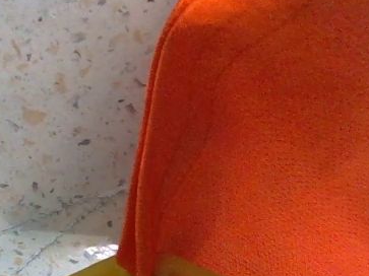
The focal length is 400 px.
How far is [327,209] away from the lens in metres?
0.107

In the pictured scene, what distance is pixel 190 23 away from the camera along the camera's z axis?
0.085m

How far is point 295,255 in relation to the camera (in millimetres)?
109

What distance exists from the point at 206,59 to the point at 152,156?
0.98 inches

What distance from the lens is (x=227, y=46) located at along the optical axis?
0.089 meters

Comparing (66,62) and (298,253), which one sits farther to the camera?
(298,253)

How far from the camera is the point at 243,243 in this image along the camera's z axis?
105 millimetres

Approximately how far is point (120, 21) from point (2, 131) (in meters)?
0.037

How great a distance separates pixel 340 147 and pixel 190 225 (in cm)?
4.2

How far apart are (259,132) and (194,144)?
0.052 ft

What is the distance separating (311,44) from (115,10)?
45mm

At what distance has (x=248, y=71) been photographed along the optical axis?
92 millimetres

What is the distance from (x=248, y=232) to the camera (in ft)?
0.342

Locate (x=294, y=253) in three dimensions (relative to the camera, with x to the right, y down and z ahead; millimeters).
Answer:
(29, 31, 109)

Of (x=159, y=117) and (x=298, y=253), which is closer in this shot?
(x=159, y=117)

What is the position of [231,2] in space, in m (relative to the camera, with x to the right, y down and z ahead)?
(0.010, -0.029, 0.086)

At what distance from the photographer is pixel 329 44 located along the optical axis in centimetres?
9.4

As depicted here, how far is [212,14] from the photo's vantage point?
8.6 cm

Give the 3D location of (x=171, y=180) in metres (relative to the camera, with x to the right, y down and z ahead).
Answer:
(-0.003, 0.010, 0.095)
